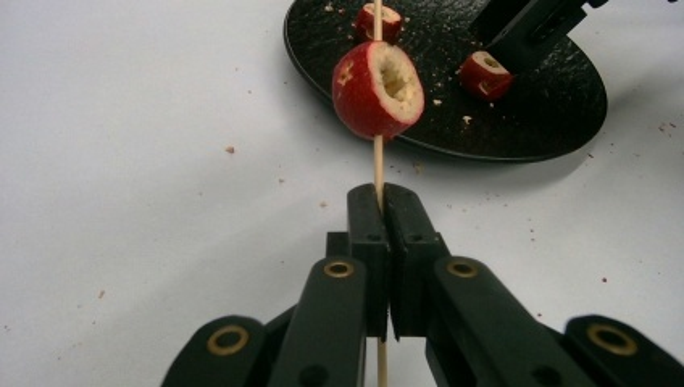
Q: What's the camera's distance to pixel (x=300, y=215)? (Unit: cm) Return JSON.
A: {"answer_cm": 16.0}
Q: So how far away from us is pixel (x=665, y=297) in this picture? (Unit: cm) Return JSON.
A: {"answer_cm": 15.9}
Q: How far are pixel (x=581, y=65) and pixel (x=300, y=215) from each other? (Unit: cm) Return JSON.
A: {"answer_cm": 22.0}
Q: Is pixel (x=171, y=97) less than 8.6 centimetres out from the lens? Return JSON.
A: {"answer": false}
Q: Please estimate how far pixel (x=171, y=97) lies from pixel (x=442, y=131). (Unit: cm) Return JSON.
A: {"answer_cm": 15.1}
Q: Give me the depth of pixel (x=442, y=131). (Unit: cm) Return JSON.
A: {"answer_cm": 18.5}
